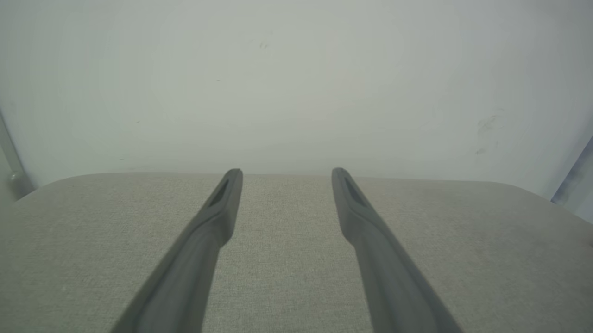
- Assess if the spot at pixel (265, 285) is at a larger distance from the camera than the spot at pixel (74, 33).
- No
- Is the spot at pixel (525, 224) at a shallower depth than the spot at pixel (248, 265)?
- No
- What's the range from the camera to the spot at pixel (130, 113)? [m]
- Looks like 0.569 metres.
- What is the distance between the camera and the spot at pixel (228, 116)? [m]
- I'd estimate 0.601 metres.
